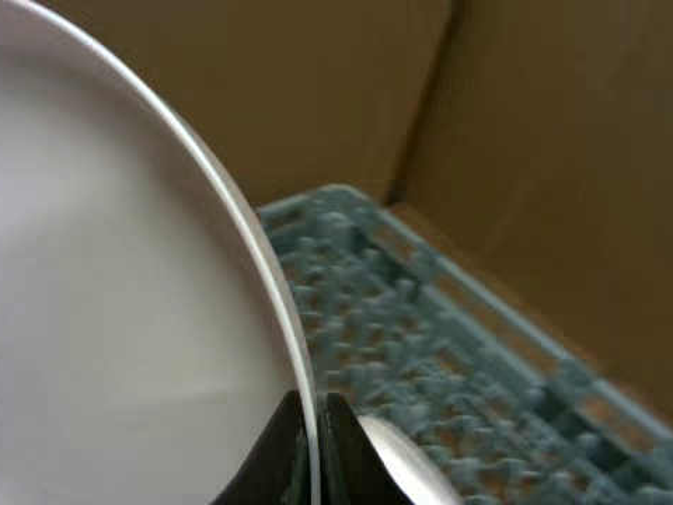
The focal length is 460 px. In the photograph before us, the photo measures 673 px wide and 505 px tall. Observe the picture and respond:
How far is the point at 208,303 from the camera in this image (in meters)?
0.097

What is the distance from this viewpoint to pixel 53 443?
0.115 m

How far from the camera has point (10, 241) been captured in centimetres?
10.6

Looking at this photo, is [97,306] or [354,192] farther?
[354,192]

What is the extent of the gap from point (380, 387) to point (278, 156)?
0.277 m

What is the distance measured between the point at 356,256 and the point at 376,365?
154mm

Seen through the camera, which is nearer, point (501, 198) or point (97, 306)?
point (97, 306)

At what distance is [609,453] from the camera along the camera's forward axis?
43.5 cm

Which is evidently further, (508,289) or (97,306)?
(508,289)

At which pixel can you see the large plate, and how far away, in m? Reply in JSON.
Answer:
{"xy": [52, 267], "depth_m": 0.106}

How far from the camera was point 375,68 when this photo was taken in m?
0.534

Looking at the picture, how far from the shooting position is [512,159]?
601 millimetres

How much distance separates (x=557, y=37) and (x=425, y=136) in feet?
0.706

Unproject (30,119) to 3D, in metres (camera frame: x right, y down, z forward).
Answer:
(-0.069, -0.030, 0.098)

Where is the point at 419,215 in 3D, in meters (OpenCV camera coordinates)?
(0.135, -0.060, 0.746)

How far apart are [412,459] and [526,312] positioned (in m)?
0.388

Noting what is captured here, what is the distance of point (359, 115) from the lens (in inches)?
22.35

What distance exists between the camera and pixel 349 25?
471 mm
